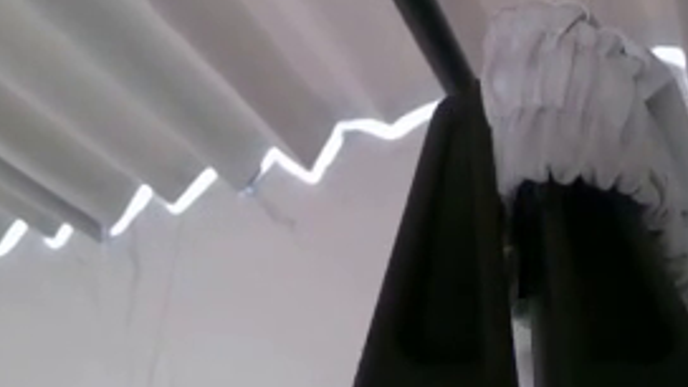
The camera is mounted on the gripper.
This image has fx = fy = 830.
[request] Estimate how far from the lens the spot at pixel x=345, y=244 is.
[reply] Close to 1.616 m.
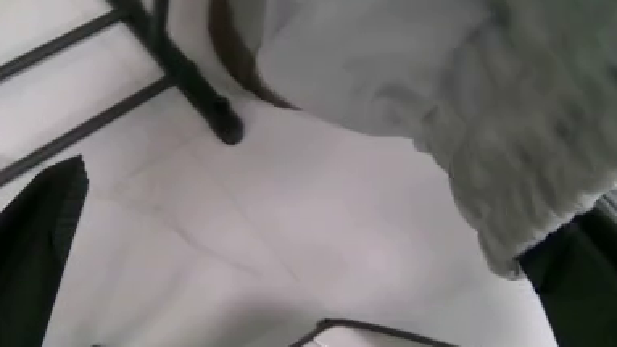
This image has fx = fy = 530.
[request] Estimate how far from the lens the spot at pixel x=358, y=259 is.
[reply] Close to 0.813 m.
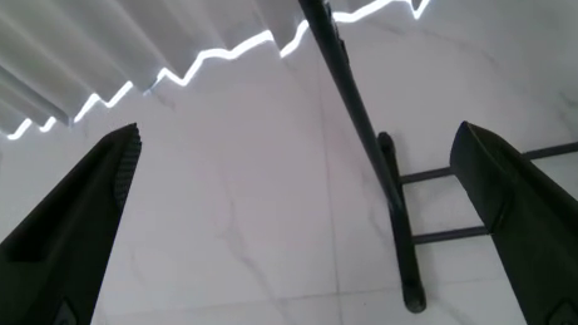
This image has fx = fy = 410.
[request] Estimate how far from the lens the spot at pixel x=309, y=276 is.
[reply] Close to 0.935 m.
